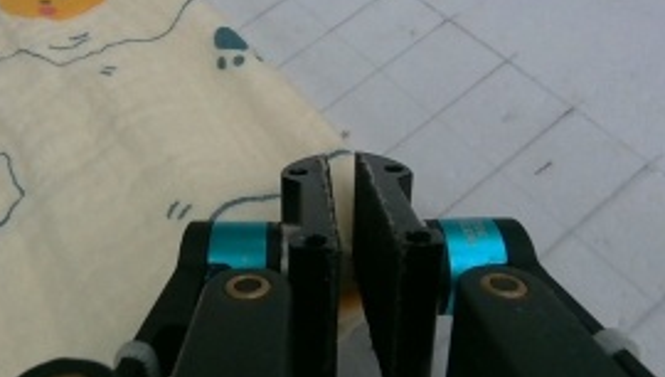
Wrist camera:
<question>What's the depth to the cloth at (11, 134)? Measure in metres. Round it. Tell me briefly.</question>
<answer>The cloth at (11, 134) sits 0.14 m from the camera.</answer>
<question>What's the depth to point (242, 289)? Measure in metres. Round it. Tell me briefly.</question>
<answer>Point (242, 289) sits 0.07 m from the camera.</answer>
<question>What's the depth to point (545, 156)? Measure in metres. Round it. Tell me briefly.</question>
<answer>Point (545, 156) sits 0.12 m from the camera.</answer>
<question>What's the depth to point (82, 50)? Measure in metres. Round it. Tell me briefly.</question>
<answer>Point (82, 50) sits 0.15 m from the camera.</answer>
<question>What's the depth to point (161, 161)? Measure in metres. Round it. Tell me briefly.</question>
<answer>Point (161, 161) sits 0.13 m from the camera.</answer>
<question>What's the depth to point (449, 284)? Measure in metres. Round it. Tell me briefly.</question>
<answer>Point (449, 284) sits 0.08 m from the camera.</answer>
